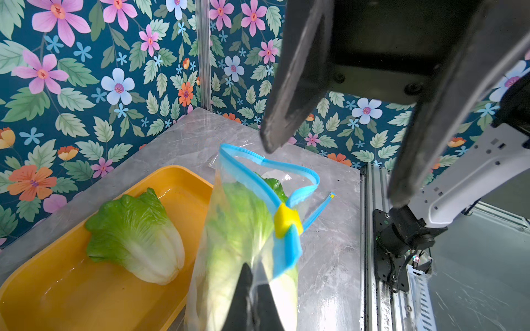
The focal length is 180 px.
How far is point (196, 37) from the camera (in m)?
0.647
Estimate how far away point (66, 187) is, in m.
0.447
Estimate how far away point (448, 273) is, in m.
0.448
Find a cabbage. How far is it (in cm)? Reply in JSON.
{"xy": [135, 239], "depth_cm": 33.1}
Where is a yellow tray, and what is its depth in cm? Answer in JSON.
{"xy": [65, 292], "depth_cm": 33.4}
